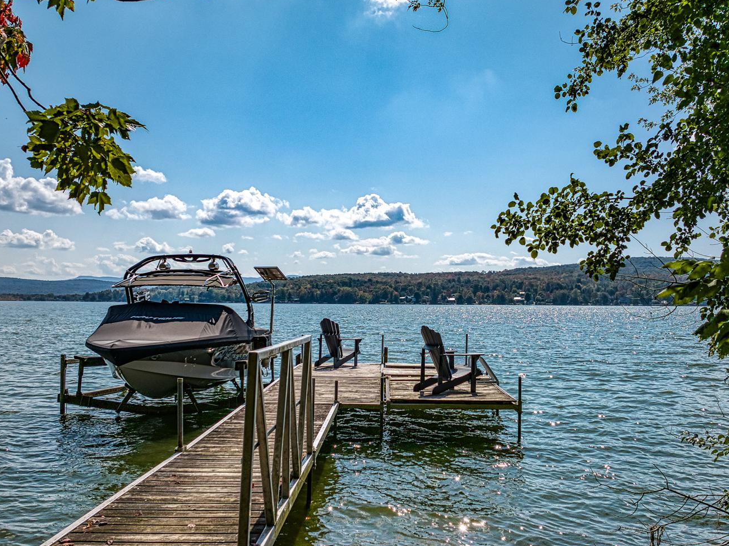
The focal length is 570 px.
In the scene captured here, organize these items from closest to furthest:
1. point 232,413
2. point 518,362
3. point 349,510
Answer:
point 349,510 < point 232,413 < point 518,362

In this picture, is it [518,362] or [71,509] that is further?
[518,362]

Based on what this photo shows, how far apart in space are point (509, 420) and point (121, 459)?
9725 mm

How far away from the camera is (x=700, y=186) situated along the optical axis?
4285mm

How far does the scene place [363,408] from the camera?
42.4 feet

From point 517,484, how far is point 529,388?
12546 mm

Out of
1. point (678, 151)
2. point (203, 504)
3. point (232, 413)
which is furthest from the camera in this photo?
point (232, 413)

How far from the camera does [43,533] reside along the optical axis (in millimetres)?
7888

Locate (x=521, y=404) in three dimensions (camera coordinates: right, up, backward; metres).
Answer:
(3.73, -3.15, -13.19)

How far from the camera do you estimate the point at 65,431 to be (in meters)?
14.3

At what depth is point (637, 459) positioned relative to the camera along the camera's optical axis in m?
11.7

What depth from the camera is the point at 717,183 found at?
4193 mm

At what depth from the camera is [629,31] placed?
492 cm

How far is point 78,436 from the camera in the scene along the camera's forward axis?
13768mm

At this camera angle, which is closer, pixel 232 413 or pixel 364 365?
pixel 232 413

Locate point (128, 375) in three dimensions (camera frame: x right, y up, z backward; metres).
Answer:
(-5.57, -2.48, -13.58)

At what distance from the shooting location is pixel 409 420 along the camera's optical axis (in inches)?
589

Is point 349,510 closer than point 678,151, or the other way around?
point 678,151

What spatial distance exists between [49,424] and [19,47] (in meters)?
13.8

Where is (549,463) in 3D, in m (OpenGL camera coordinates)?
(3.83, -3.95, -11.36)

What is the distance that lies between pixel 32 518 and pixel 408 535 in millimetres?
5656

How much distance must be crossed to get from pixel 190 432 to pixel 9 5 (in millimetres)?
11725

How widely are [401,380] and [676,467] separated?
7327 mm
